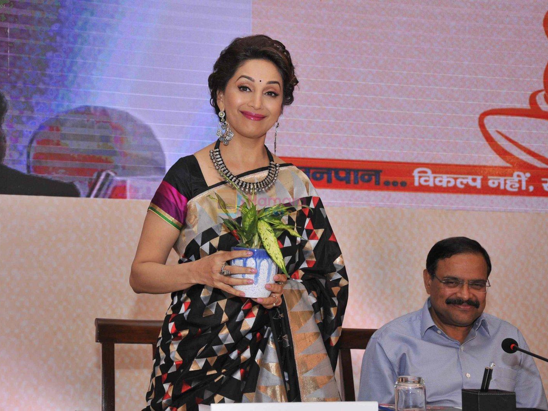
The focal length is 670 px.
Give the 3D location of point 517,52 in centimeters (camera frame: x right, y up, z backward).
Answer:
(135, 85, -375)

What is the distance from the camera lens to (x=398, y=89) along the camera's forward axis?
358 centimetres

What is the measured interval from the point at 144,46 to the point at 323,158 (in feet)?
3.47

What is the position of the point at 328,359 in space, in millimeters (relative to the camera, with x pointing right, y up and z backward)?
(163, -465, -2019)

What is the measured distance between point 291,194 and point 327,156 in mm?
1304

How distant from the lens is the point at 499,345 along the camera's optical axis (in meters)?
2.72

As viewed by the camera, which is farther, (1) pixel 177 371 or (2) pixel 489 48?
(2) pixel 489 48

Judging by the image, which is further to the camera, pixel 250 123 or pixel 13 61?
pixel 13 61

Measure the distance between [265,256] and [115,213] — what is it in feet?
5.71

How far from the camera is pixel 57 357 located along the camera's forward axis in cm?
309

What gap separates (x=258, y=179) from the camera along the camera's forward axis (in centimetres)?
217

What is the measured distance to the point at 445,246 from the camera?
2.76 meters

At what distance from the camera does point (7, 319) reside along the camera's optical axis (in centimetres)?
304

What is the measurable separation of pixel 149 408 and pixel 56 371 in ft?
4.09

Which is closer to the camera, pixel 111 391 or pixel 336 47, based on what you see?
pixel 111 391

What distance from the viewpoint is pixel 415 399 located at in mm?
1408

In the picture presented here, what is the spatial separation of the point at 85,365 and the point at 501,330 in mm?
1866

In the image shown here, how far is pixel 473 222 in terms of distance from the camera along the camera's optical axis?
361 centimetres

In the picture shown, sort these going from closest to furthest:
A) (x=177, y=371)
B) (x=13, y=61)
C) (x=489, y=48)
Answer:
(x=177, y=371) → (x=13, y=61) → (x=489, y=48)

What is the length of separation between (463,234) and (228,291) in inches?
86.8

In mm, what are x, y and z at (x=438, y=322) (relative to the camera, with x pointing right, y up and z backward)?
(673, -479, -2747)

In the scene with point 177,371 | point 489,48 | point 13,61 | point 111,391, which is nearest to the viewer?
point 177,371

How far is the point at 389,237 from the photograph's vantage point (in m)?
3.52
